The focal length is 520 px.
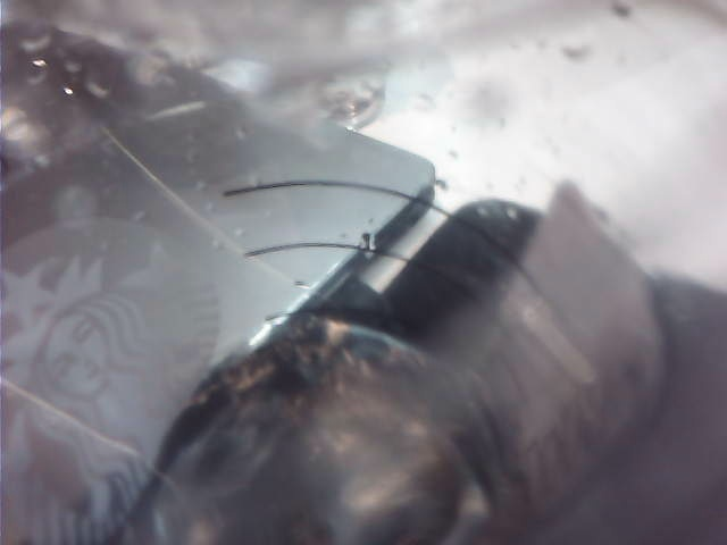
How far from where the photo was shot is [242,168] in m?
0.20

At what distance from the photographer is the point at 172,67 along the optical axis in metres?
0.27

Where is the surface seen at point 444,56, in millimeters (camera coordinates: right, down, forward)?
(42, -122, 295)

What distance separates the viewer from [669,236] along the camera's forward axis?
0.606 feet

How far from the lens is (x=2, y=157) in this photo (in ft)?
0.72

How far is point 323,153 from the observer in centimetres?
20.3

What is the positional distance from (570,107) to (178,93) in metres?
0.19

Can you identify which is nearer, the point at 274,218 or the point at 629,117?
the point at 274,218

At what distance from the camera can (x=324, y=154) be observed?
0.20 meters

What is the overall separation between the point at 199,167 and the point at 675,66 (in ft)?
0.79

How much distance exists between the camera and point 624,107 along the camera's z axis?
0.799ft

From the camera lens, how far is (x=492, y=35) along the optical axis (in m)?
0.31

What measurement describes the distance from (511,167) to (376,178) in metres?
0.07

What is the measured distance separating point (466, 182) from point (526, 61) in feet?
0.37

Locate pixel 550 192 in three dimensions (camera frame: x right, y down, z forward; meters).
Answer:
(0.072, -0.031, 0.206)

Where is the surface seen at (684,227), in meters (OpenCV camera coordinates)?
(0.113, -0.016, 0.187)

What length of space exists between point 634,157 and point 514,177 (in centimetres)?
5.2

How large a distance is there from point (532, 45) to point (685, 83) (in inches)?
3.27

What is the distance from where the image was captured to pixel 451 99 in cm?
26.1
